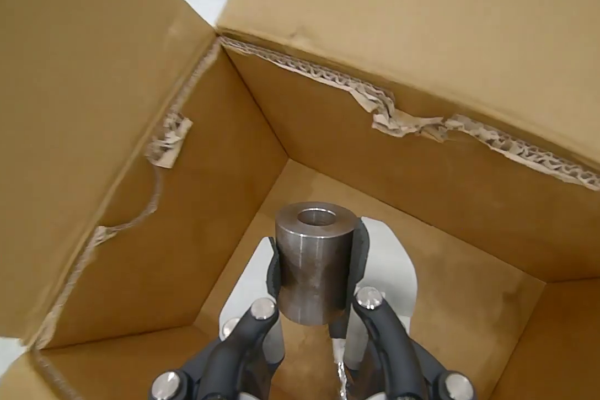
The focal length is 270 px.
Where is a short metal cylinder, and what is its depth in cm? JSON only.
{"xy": [314, 233], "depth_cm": 11.3}
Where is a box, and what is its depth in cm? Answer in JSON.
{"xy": [485, 97], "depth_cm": 12.8}
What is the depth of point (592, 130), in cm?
11.4
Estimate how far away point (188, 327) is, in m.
0.289
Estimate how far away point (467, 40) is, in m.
0.131
